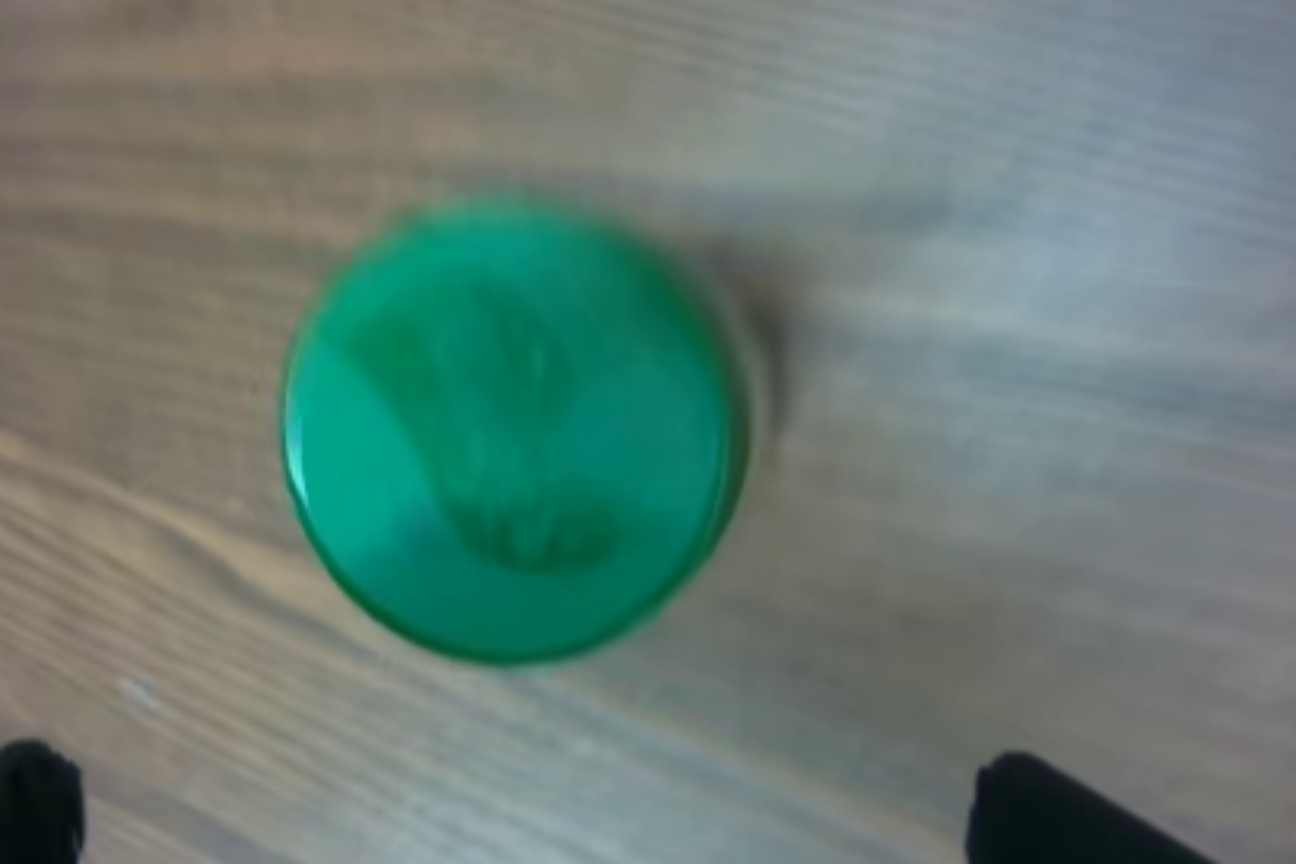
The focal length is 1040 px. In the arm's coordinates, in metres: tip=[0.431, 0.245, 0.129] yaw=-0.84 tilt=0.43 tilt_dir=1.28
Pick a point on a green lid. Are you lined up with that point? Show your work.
Green lid: at (509, 401)
Where the gripper would land: (629, 659)
Error right in the image ≈ -0.016 m
Error up in the image ≈ 0.035 m
Image right, in the arm's axes = (cos(yaw), sin(yaw)) = (cos(-0.84), sin(-0.84)) = (0.667, -0.745)
Image up, in the arm's axes = (-sin(yaw), cos(yaw)) = (0.745, 0.667)
Move = error right × image right + error up × image up = -0.016 × (0.667, -0.745) + 0.035 × (0.745, 0.667) = (0.015, 0.035) m
Goal = tip + move = (0.431, 0.245) + (0.015, 0.035) = (0.446, 0.280) m
Distance to move = √(0.015² + 0.035²) = 0.038 m
Lined up (within 0.02 m)? 0.038 ≥ 0.02, so no
